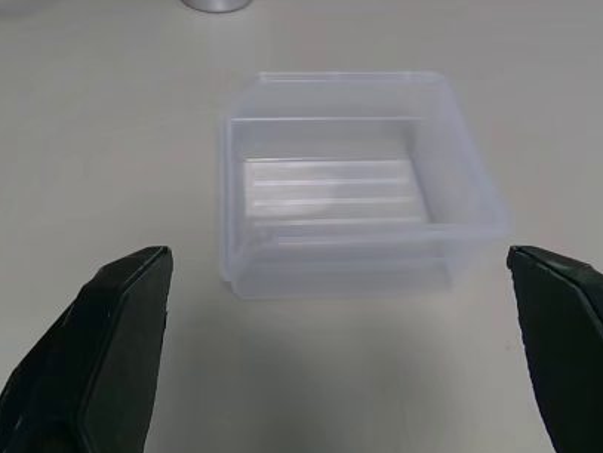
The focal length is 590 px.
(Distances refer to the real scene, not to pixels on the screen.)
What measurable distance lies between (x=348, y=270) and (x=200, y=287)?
0.064 metres

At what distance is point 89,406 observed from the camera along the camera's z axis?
79mm

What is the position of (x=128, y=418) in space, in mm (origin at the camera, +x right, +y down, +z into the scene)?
(-28, 31, 94)

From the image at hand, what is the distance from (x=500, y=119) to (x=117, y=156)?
21.2 cm

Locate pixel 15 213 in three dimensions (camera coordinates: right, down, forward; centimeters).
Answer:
(-13.2, -0.6, 26.6)

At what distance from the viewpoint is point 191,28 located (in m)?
0.389

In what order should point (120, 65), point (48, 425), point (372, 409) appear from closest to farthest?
point (48, 425), point (372, 409), point (120, 65)

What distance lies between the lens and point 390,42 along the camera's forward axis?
38.5 centimetres

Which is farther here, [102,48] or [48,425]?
[102,48]

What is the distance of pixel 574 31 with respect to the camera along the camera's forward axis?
0.406m

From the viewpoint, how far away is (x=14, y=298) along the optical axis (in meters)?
0.235

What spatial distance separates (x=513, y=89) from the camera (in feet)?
1.163

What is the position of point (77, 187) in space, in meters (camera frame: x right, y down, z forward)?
(-0.108, -0.019, 0.280)

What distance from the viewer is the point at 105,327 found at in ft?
0.298

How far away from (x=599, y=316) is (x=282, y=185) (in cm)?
20.6

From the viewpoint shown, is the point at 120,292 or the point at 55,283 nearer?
the point at 120,292

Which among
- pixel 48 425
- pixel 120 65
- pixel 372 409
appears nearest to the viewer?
pixel 48 425

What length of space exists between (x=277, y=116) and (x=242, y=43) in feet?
0.332

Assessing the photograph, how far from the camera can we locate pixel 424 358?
0.746 feet

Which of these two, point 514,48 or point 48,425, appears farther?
point 514,48

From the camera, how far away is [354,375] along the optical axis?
221 millimetres

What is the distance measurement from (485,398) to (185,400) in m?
0.111

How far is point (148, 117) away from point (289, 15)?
0.143 m
